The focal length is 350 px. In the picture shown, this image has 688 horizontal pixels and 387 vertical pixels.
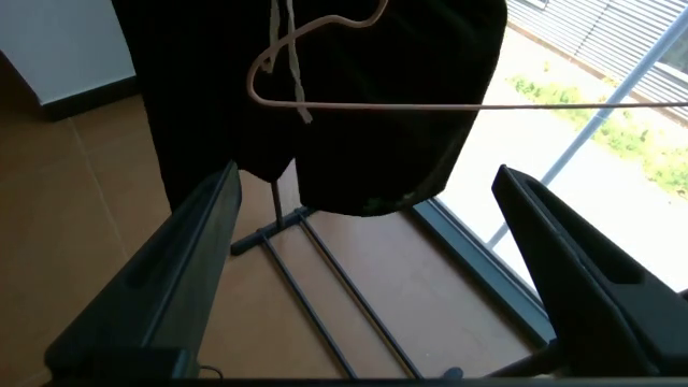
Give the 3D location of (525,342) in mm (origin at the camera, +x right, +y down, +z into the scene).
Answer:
(640, 512, 1197)

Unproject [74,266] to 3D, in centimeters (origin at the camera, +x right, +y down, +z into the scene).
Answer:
(-90.9, 24.1, 117.0)

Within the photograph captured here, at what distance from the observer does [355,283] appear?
4.148ft

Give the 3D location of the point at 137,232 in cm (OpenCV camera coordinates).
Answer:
(-74.3, 13.6, 125.5)

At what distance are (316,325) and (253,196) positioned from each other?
581mm

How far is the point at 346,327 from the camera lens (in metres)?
1.18

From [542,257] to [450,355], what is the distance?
121.4 centimetres

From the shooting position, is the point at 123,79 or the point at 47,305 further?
the point at 123,79

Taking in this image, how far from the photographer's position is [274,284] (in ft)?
4.02

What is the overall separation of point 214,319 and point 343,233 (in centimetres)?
55.0

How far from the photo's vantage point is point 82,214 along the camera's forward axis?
128.8cm

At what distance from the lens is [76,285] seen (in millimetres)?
1134

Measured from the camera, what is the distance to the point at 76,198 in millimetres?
1327

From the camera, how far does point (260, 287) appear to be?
1.22m

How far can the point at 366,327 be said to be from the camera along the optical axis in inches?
46.62

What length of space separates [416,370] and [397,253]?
413 mm

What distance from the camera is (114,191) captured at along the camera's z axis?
1.35 metres

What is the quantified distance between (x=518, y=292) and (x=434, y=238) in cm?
35.8

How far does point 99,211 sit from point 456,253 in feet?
4.49
